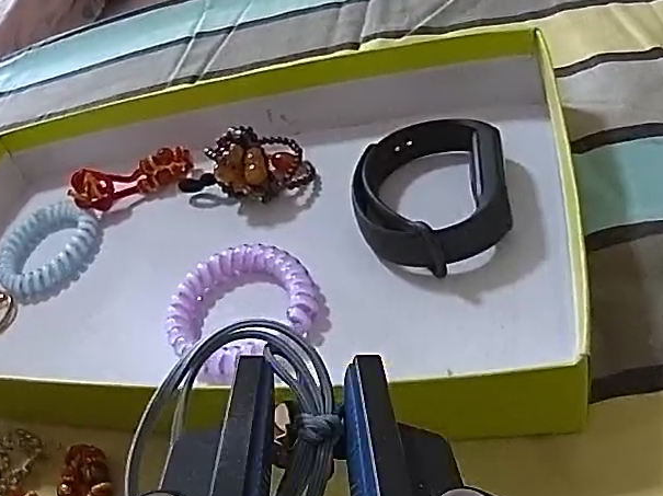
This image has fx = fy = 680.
Putting the black wristband at 395,238 and the purple coil at 230,267 in a lunchbox without changing their sideways order in the image, on which side does the purple coil at 230,267 end up: right or left? -> left
Trimming the picture from its right side, which would disappear sooner: the black wristband at 395,238 or the purple coil at 230,267? -> the black wristband
